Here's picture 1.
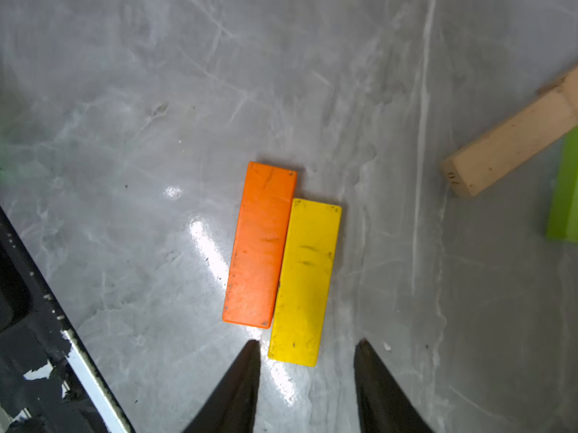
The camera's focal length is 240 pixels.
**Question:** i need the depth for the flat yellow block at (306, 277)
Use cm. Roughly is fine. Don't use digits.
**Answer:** Fourteen centimetres

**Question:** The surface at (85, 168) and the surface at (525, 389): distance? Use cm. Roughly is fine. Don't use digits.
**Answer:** Thirty-two centimetres

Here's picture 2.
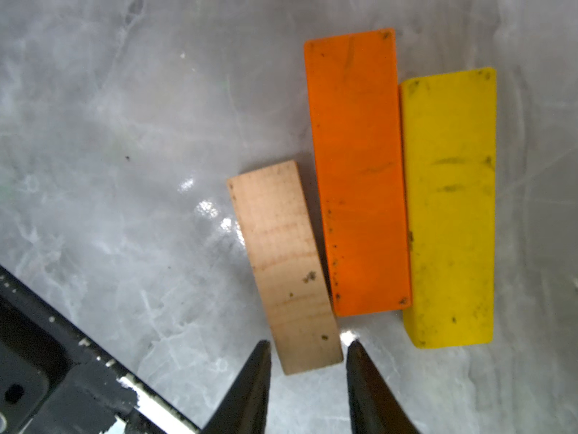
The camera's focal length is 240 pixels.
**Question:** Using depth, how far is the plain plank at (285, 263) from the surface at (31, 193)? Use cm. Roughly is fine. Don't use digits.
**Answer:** Eleven centimetres

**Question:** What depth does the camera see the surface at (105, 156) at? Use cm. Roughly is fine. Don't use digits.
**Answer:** Ten centimetres

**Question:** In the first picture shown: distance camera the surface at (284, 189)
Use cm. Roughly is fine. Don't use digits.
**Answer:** Fourteen centimetres

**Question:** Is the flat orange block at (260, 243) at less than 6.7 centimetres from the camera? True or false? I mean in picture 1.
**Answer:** False

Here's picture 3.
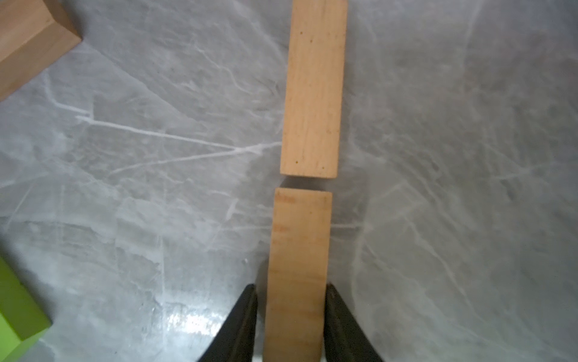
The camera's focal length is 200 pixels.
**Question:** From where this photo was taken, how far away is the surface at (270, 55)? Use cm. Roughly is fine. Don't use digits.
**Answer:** Ten centimetres

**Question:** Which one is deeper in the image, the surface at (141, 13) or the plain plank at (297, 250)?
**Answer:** The surface at (141, 13)

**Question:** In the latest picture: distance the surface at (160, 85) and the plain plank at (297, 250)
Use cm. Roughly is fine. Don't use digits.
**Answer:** Ten centimetres

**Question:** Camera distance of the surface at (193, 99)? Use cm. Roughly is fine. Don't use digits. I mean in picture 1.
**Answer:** Sixteen centimetres

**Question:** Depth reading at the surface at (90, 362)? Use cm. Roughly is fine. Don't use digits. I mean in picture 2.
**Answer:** Twelve centimetres

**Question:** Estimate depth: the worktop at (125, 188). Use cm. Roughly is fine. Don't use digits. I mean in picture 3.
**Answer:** Ten centimetres

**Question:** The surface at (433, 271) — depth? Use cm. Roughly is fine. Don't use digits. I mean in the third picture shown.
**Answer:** Ten centimetres

